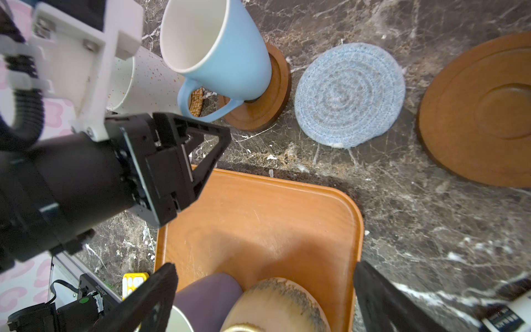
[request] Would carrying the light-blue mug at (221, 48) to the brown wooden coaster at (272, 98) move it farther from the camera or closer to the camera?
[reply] farther
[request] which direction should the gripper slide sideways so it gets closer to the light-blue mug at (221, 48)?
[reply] left
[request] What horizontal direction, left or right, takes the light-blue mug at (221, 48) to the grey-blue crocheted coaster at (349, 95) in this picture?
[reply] right
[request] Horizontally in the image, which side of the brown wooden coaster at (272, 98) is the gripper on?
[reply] left
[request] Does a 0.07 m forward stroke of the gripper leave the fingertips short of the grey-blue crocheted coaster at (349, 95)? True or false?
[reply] True
